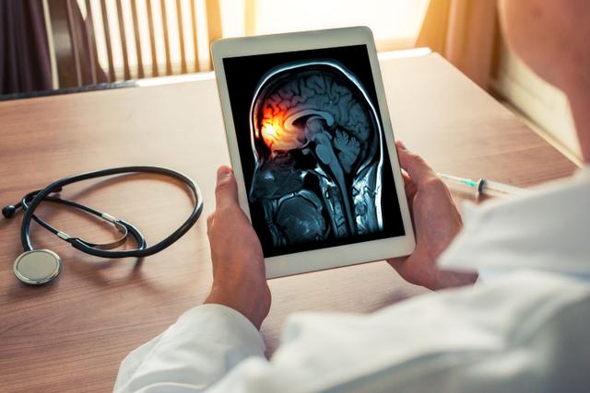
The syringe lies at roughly 47.5 in from the camera.
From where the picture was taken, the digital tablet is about 43.6 in away.
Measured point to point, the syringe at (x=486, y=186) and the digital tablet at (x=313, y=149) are 8.9 in apart.
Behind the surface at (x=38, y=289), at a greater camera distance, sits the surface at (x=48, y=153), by 7.3 in.
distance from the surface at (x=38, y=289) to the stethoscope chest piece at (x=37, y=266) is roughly 1.0 in
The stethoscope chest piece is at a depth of 43.0 in.
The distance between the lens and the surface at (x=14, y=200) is 46.8 in.
